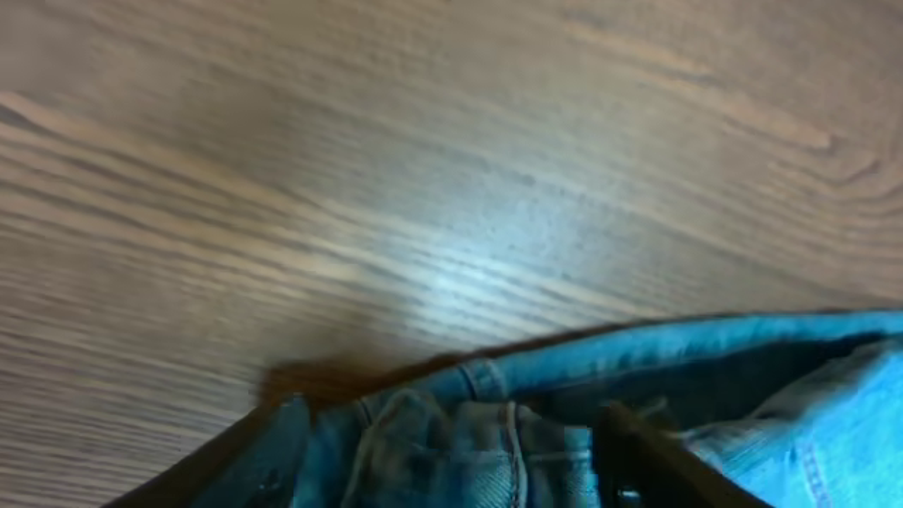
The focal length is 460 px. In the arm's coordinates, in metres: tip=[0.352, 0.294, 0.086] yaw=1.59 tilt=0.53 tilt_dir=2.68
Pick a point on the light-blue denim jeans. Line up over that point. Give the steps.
Light-blue denim jeans: pixel (772, 388)
Going straight down, the gripper lands at: (389, 338)
Error right in the picture ≈ 0.198 m
Error up in the picture ≈ -0.033 m
Picture right, in the arm's axes = (cos(yaw), sin(yaw)) = (cos(1.59), sin(1.59)) = (-0.019, 1.000)
Picture up, in the arm's axes = (-sin(yaw), cos(yaw)) = (-1.000, -0.019)
Move = error right · picture right + error up · picture up = 0.198 · (-0.019, 1.000) + (-0.033) · (-1.000, -0.019) = (0.029, 0.199) m
Goal = tip + move = (0.352, 0.294) + (0.029, 0.199) = (0.381, 0.493) m
Length of the move = √(0.029² + 0.199²) = 0.201 m
Lined up already (within 0.02 m)? 0.201 ≥ 0.02, so no
